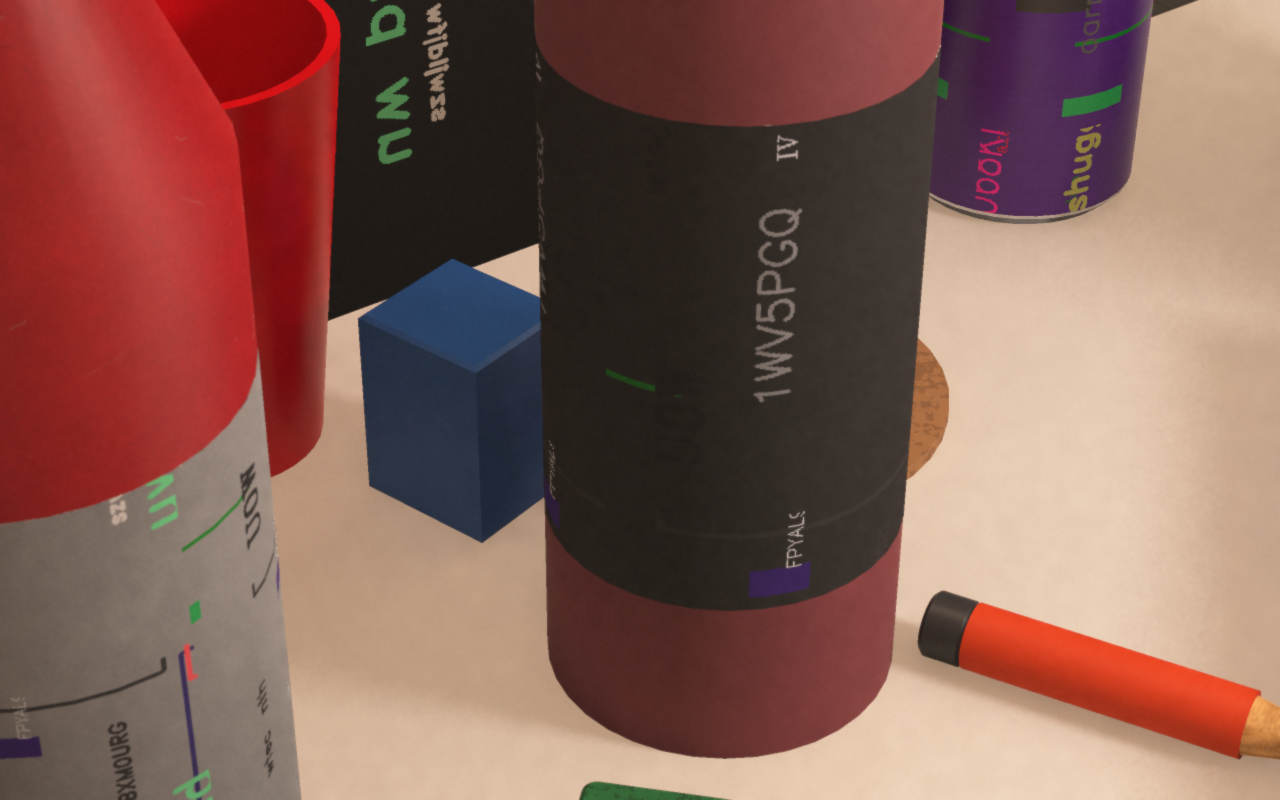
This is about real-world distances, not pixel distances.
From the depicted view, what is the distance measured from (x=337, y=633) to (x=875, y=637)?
0.393 ft

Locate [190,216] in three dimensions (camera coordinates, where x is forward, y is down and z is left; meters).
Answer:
(0.359, -0.025, 0.062)

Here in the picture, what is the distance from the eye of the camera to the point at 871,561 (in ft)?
1.74

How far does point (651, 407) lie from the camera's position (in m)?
0.50

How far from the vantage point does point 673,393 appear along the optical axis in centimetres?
49.2

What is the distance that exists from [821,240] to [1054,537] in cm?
15.8

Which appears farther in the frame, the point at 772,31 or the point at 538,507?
the point at 538,507

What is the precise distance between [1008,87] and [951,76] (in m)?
0.02

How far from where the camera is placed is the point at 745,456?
49.8 cm

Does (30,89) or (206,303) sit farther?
(206,303)

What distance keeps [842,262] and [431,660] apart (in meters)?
0.15

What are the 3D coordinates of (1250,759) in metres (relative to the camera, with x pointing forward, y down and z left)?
(0.544, 0.075, -0.127)

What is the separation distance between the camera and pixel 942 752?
54.5cm

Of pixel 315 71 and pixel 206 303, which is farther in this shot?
pixel 315 71

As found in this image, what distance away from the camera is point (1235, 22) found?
2.692 ft

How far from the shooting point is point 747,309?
479mm

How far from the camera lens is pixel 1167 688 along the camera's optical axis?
0.54m
